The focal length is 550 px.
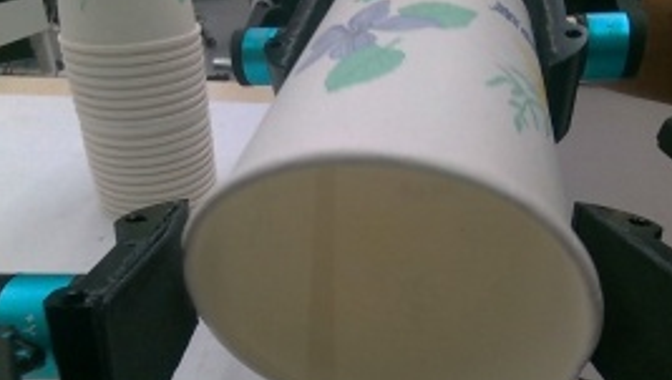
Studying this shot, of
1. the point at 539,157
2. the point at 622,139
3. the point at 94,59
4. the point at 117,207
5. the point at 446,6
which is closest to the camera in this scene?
the point at 539,157

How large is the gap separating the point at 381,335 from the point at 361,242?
0.022 m

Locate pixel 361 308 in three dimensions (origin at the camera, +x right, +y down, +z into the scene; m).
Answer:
(0.005, 0.021, 0.097)

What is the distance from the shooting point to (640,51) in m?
0.126

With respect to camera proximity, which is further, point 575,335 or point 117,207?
point 117,207

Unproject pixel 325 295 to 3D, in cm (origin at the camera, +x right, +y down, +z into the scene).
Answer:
(-0.2, 1.9, 9.7)

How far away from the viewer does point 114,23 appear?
26.2cm

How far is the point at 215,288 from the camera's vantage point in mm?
86

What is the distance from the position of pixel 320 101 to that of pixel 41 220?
28.4 cm

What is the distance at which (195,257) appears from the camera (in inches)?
3.29

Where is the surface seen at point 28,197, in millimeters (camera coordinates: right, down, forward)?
(-193, 5, 341)

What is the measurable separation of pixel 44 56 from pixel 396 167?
2948mm

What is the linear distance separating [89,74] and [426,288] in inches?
9.50

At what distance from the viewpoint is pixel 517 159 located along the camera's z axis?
0.085 m

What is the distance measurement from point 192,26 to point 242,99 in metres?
0.227

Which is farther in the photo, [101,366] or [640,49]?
[640,49]

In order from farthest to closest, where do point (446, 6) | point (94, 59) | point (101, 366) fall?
point (94, 59), point (446, 6), point (101, 366)

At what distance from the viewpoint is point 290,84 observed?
110 millimetres

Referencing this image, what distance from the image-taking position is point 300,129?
0.090 metres

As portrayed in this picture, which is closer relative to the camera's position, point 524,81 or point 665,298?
point 665,298

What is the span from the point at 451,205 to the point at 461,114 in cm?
1.6

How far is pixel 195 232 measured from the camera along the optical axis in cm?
8.1

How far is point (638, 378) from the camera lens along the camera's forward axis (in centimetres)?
8.1
